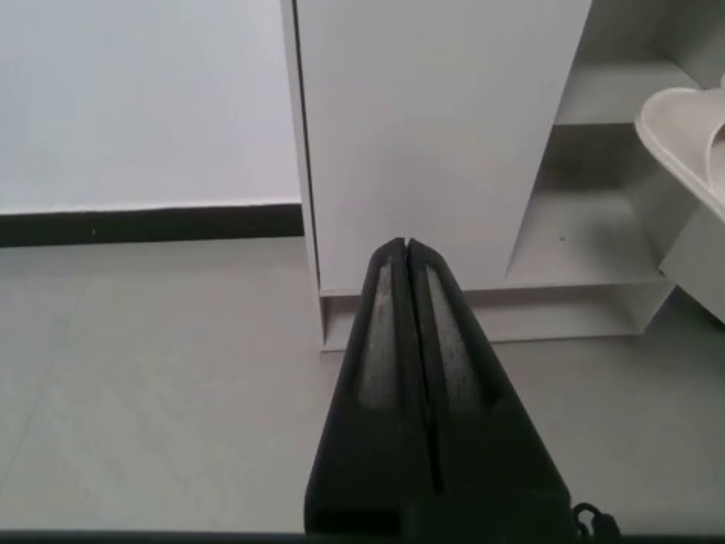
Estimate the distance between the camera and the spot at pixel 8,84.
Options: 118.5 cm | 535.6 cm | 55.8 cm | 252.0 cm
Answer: 55.8 cm
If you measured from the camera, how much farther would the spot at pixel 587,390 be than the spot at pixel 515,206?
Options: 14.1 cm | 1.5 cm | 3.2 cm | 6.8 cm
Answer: 14.1 cm
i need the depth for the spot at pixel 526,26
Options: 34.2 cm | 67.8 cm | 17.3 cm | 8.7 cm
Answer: 34.2 cm
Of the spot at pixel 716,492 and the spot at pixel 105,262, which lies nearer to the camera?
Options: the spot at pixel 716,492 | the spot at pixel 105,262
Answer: the spot at pixel 716,492
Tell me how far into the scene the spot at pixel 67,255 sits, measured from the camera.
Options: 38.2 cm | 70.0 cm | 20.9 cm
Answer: 70.0 cm
